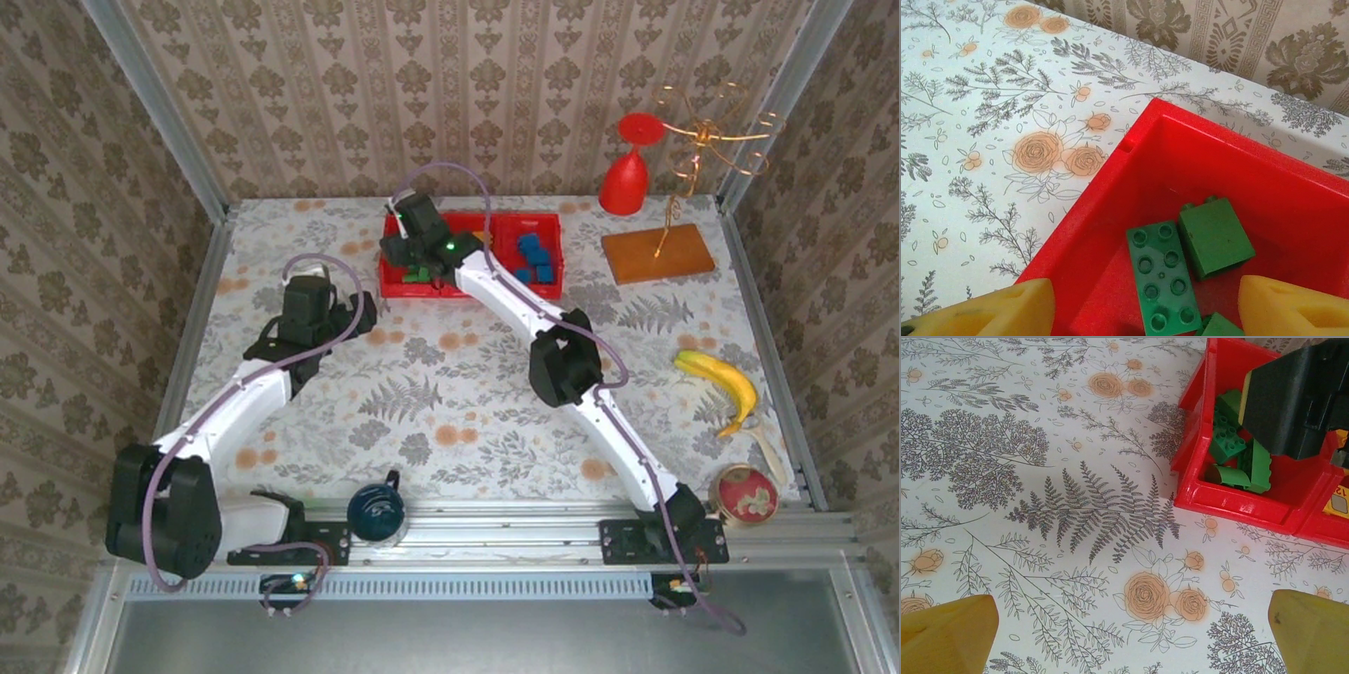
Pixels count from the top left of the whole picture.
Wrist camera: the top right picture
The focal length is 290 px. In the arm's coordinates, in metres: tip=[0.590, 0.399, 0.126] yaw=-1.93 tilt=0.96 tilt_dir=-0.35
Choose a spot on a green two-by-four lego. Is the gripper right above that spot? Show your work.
Green two-by-four lego: pixel (1163, 279)
Where the gripper would land: (1148, 314)
Gap right in the image ≈ 0.008 m
Gap up in the image ≈ 0.018 m
Image right, in the arm's axes = (cos(yaw), sin(yaw)) = (cos(-1.93), sin(-1.93)) = (-0.352, -0.936)
Image up, in the arm's axes = (-sin(yaw), cos(yaw)) = (0.936, -0.352)
Move = gap right · image right + gap up · image up = 0.008 · (-0.352, -0.936) + 0.018 · (0.936, -0.352) = (0.014, -0.014) m
New position = tip + move = (0.590, 0.399) + (0.014, -0.014) = (0.604, 0.385) m
Distance to move = √(0.014² + (-0.014)²) = 0.01980 m
Lined up (within 0.02 m)? 0.01980 < 0.02, so yes
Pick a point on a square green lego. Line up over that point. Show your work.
Square green lego: pixel (1216, 237)
Where the gripper would land: (1148, 314)
Gap right in the image ≈ 0.039 m
Gap up in the image ≈ 0.038 m
Image right, in the arm's axes = (cos(yaw), sin(yaw)) = (cos(-1.93), sin(-1.93)) = (-0.352, -0.936)
Image up, in the arm's axes = (-sin(yaw), cos(yaw)) = (0.936, -0.352)
Move = gap right · image right + gap up · image up = 0.039 · (-0.352, -0.936) + 0.038 · (0.936, -0.352) = (0.022, -0.050) m
New position = tip + move = (0.590, 0.399) + (0.022, -0.050) = (0.612, 0.349) m
Distance to move = √(0.022² + (-0.050)²) = 0.055 m
Lined up before the move (within 0.02 m)? 0.055 ≥ 0.02, so no
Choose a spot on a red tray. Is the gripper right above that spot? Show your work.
Red tray: pixel (1089, 240)
Where the gripper would land: (1148, 314)
Gap right in the image ≈ -0.028 m
Gap up in the image ≈ 0.029 m
Image right, in the arm's axes = (cos(yaw), sin(yaw)) = (cos(-1.93), sin(-1.93)) = (-0.352, -0.936)
Image up, in the arm's axes = (-sin(yaw), cos(yaw)) = (0.936, -0.352)
Move = gap right · image right + gap up · image up = -0.028 · (-0.352, -0.936) + 0.029 · (0.936, -0.352) = (0.037, 0.016) m
New position = tip + move = (0.590, 0.399) + (0.037, 0.016) = (0.627, 0.415) m
Distance to move = √(0.037² + 0.016²) = 0.040 m
Lined up (within 0.02 m)? 0.040 ≥ 0.02, so no
